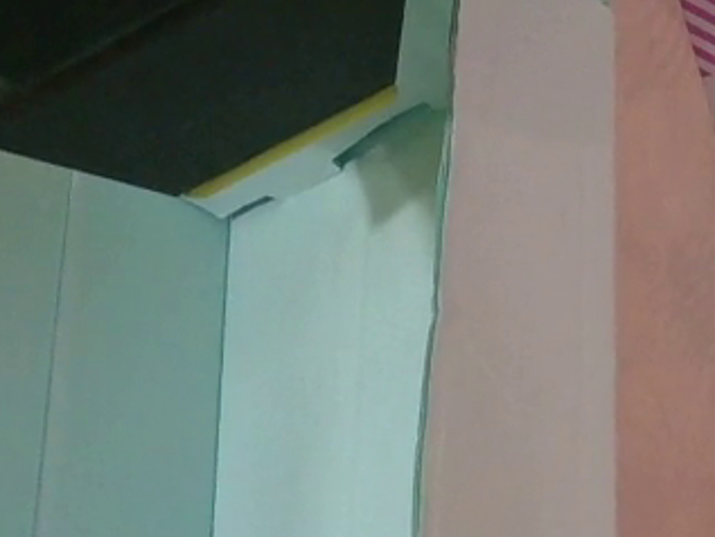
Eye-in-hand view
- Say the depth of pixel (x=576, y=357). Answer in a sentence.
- Pixel (x=576, y=357) is at a depth of 12.6 centimeters.
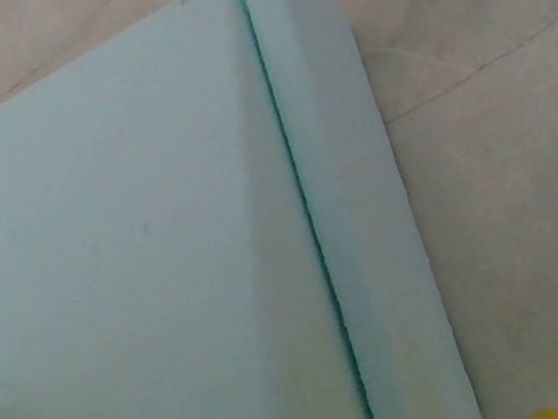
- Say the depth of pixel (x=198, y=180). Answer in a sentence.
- Pixel (x=198, y=180) is at a depth of 9.9 centimeters.
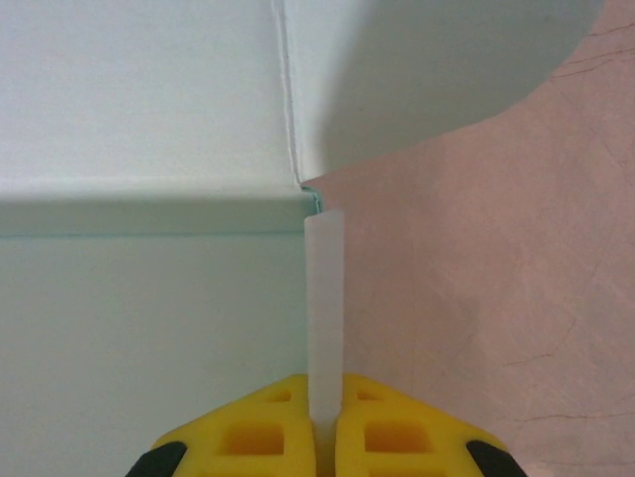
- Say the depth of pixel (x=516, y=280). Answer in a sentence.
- Pixel (x=516, y=280) is at a depth of 10.9 centimeters.
